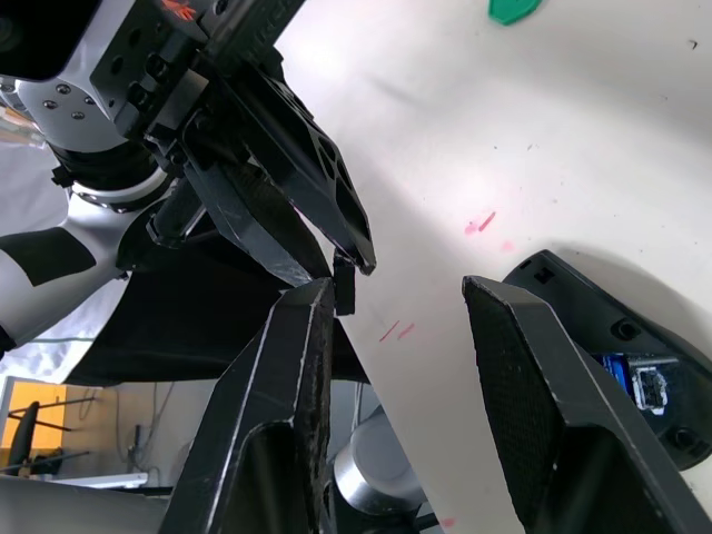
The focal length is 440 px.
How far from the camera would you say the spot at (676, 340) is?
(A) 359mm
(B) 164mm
B
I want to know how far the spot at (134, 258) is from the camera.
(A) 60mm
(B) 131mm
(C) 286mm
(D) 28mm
C
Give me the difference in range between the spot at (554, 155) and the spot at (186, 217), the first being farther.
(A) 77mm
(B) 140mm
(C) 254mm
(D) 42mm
A
